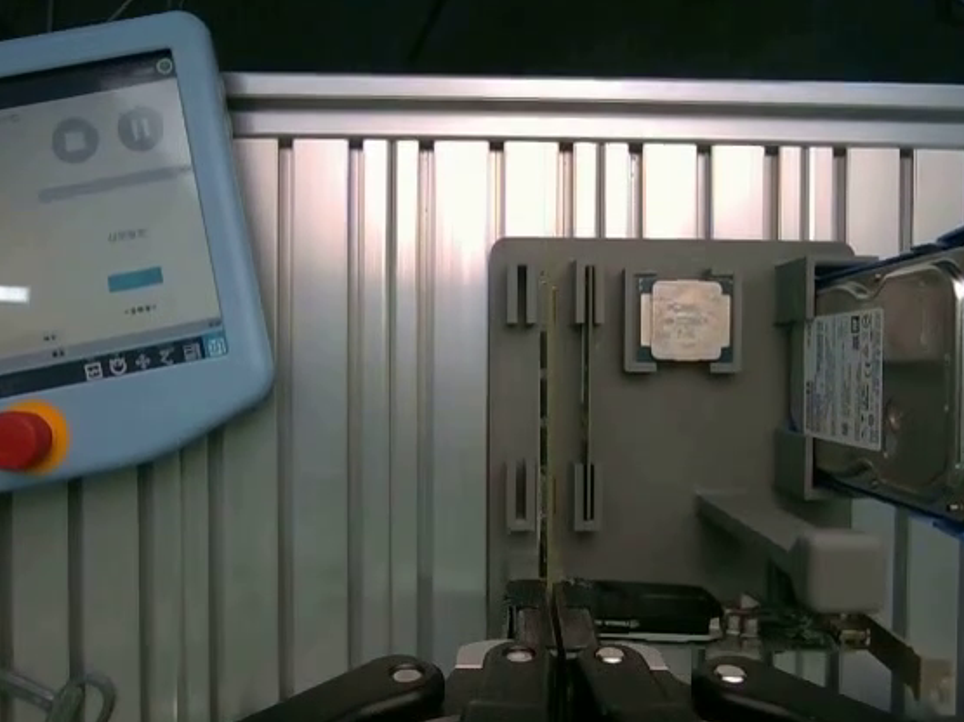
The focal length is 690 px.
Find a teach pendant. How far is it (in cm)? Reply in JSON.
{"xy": [77, 247], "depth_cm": 35.3}
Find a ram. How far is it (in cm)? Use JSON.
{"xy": [549, 439], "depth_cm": 37.8}
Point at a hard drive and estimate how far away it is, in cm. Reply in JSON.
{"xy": [893, 387], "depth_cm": 28.2}
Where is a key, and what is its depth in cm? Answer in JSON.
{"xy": [42, 703], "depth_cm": 38.0}
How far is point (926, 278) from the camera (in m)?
0.261
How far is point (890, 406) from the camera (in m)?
0.285
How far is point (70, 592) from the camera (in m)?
0.384
